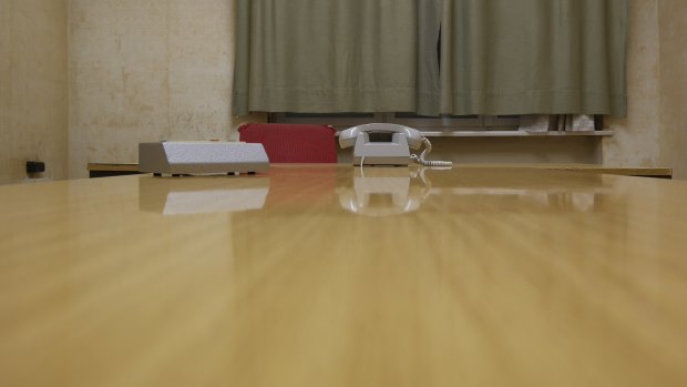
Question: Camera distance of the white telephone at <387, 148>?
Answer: About 256.1 cm.

